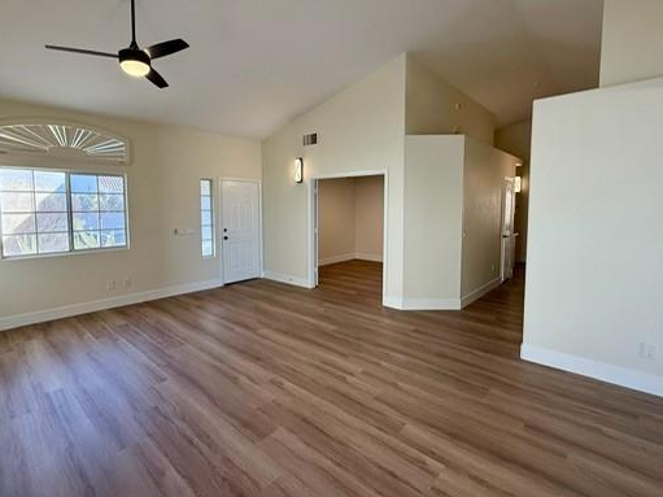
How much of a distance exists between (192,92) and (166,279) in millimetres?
3169

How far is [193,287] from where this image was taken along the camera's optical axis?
6.18 m

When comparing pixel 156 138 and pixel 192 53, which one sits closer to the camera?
pixel 192 53

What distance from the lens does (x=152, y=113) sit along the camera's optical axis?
16.2 ft

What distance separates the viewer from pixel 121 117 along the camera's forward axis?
16.0 ft

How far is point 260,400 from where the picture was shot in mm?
2830

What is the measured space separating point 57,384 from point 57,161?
3173 millimetres

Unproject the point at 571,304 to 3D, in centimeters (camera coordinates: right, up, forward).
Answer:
(226, -51, 350)

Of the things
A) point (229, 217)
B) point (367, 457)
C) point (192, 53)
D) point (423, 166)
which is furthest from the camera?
point (229, 217)

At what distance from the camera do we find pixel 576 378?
3416 millimetres

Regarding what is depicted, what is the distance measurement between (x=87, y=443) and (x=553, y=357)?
4058mm

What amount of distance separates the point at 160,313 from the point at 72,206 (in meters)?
2.01

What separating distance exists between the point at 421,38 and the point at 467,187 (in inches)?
85.9

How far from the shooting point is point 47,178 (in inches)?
171

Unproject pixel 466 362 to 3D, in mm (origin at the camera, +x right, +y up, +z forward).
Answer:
(1327, -1130, 3622)

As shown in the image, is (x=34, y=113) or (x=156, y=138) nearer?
(x=34, y=113)

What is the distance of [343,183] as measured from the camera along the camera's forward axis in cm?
957

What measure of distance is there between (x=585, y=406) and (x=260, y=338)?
10.2 ft

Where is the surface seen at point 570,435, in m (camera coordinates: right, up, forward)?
(1.63, -1.28, 2.59)

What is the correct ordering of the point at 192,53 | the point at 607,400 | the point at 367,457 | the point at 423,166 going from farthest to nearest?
1. the point at 423,166
2. the point at 192,53
3. the point at 607,400
4. the point at 367,457

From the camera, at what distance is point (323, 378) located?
321 centimetres

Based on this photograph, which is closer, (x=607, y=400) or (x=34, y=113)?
(x=607, y=400)

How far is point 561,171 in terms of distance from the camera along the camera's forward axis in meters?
3.43
